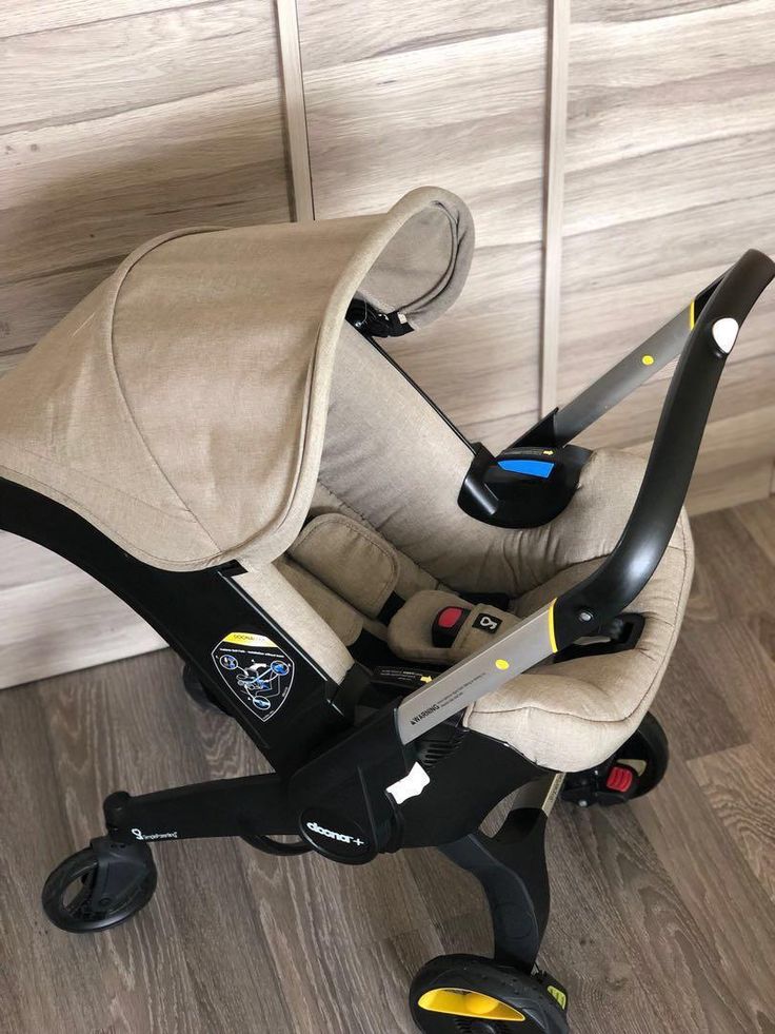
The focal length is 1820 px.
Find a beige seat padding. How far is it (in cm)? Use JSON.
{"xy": [349, 560], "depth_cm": 206.8}
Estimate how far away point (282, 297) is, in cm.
169.0
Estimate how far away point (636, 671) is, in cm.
183.2
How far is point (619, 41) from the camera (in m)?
2.15
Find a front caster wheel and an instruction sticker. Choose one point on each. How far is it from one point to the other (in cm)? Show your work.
Front caster wheel: pixel (99, 885), depth ≈ 211.3 cm
Instruction sticker: pixel (255, 671), depth ≈ 181.3 cm
Difference across the image ≈ 34.1 cm
Depth difference = 211.3 - 181.3 = 30.0 cm
Straight-line distance = sqrt(difference across the image^2 + depth difference^2) = sqrt(34.1^2 + 30.0^2) = 45.4 cm
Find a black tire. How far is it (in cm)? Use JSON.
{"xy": [494, 989], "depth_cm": 190.6}
